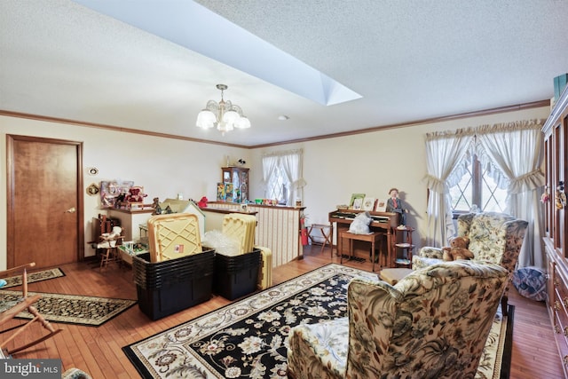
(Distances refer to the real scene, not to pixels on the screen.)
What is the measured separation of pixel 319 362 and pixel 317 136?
15.4ft

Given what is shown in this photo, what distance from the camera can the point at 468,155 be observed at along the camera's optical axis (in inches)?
148

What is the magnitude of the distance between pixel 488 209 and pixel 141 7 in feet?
15.1

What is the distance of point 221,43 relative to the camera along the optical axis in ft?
6.94

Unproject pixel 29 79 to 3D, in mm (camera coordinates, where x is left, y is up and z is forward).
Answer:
(2512, 1087, 2510)

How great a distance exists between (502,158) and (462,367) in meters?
3.44

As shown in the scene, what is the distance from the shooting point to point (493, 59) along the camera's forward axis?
211 centimetres

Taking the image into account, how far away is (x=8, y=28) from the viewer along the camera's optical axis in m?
1.68

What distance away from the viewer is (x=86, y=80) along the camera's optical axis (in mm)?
2527

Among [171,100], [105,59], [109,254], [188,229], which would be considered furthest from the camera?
[109,254]

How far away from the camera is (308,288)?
121 inches

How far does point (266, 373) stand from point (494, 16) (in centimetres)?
271

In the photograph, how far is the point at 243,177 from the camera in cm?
667

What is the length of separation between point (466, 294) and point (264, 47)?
2.49m

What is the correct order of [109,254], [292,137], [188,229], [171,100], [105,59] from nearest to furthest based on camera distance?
1. [105,59]
2. [188,229]
3. [171,100]
4. [109,254]
5. [292,137]

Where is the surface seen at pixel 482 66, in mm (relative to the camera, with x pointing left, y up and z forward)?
(-1732, 1077, 2219)

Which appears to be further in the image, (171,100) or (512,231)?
(171,100)

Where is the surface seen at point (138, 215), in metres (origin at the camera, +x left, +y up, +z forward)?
(2.17, -0.38, 3.77)

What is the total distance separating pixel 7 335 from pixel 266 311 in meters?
2.19

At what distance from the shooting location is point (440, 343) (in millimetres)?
937

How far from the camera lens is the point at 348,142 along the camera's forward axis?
5074 millimetres

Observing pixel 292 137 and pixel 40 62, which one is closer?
pixel 40 62
